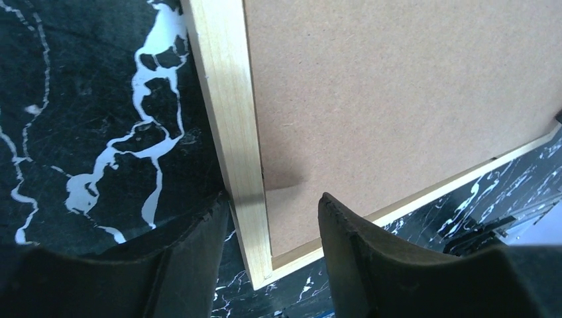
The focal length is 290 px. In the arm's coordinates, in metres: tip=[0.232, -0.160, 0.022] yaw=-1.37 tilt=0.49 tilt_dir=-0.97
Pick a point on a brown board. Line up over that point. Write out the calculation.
Brown board: at (406, 87)
Going straight down, the gripper lands at: (267, 190)
Error right in the image ≈ 0.081 m
Error up in the image ≈ 0.043 m
Image right, in the arm's axes = (cos(yaw), sin(yaw)) = (cos(-1.37), sin(-1.37)) = (0.199, -0.980)
Image up, in the arm's axes = (-sin(yaw), cos(yaw)) = (0.980, 0.199)
Move = error right * image right + error up * image up = 0.081 * (0.199, -0.980) + 0.043 * (0.980, 0.199) = (0.058, -0.071) m
New position = tip + move = (0.232, -0.160) + (0.058, -0.071) = (0.290, -0.231) m
Distance to move = sqrt(0.058^2 + (-0.071)^2) = 0.092 m
Lined up before moving (within 0.02 m)? 0.092 >= 0.02, so no
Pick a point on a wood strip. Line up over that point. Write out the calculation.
Wood strip: at (213, 16)
Going straight down, the gripper lands at: (267, 190)
Error right in the image ≈ -0.019 m
Error up in the image ≈ 0.087 m
Image right, in the arm's axes = (cos(yaw), sin(yaw)) = (cos(-1.37), sin(-1.37)) = (0.199, -0.980)
Image up, in the arm's axes = (-sin(yaw), cos(yaw)) = (0.980, 0.199)
Move = error right * image right + error up * image up = -0.019 * (0.199, -0.980) + 0.087 * (0.980, 0.199) = (0.081, 0.036) m
New position = tip + move = (0.232, -0.160) + (0.081, 0.036) = (0.313, -0.124) m
Distance to move = sqrt(0.081^2 + 0.036^2) = 0.089 m
Lined up before moving (within 0.02 m)? 0.089 >= 0.02, so no
